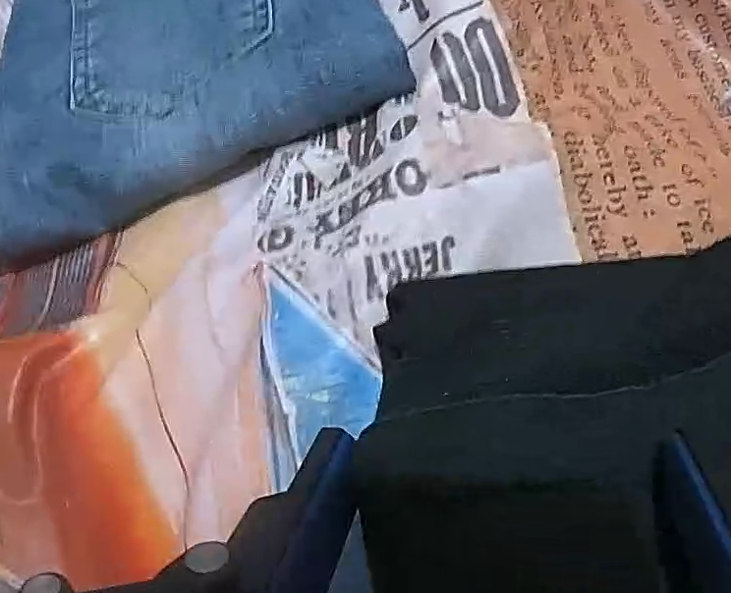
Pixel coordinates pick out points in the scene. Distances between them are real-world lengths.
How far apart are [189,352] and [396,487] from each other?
10.6 cm

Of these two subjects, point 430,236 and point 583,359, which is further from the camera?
point 430,236

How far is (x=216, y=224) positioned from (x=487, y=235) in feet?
0.367

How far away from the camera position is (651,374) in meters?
0.131

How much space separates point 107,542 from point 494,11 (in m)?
0.257

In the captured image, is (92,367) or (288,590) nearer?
(288,590)

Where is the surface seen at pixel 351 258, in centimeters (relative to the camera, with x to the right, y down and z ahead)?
(-0.5, -1.2, 19.1)

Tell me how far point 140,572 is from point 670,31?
1.023 ft

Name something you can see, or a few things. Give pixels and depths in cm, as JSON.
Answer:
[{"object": "black fabric pants", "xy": [605, 361], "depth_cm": 13.3}, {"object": "newspaper-print bed cover", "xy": [605, 65], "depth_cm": 22.4}]

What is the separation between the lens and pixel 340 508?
0.108m

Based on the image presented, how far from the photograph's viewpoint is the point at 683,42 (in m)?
0.234

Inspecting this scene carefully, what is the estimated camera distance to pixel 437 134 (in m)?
0.203

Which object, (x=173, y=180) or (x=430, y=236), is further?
(x=173, y=180)

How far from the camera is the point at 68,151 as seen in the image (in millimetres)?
245

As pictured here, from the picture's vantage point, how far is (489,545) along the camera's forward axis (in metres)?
0.114

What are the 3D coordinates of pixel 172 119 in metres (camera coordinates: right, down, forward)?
(-0.086, -0.074, 0.244)

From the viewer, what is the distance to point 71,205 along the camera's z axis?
9.60 inches

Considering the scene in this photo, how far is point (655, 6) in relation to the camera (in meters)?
0.239
